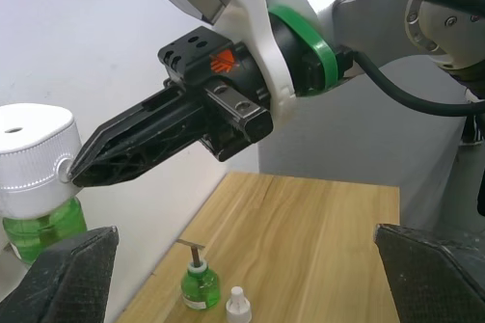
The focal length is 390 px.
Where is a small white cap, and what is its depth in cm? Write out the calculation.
Position in the image: (237, 308)
Endpoints: (226, 306), (251, 306)
Size in pixels = 251 - 226 = 25 px
Actual size ≈ 2.6 cm
Distance = focal length · actual size / size in pixels = 390 · 2.6 / 25 = 40.6 cm
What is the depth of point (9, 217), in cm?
18.6
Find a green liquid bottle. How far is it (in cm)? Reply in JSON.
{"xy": [43, 228], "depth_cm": 19.3}
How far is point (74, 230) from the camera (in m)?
0.206
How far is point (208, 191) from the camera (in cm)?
64.0
